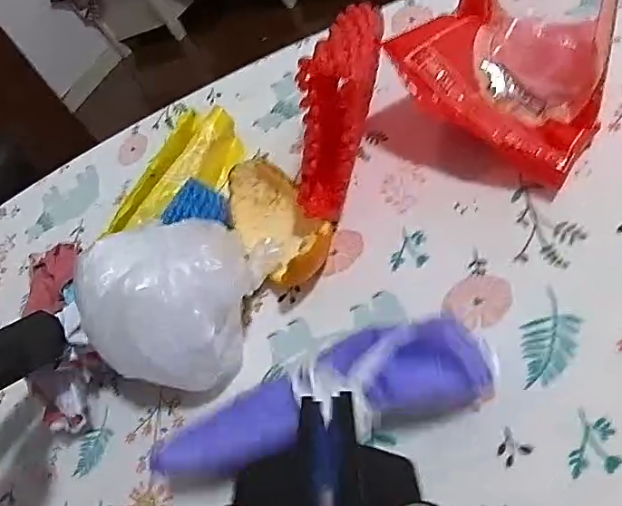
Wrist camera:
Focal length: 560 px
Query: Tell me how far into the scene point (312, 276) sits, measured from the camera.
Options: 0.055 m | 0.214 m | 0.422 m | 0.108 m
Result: 0.214 m
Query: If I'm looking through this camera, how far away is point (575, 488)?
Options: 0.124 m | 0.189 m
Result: 0.124 m
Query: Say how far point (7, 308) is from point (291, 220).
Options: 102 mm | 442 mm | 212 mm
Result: 212 mm
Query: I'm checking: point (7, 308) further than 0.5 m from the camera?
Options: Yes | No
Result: No
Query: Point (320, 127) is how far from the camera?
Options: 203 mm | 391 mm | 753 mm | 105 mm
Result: 203 mm
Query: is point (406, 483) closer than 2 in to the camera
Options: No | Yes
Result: No
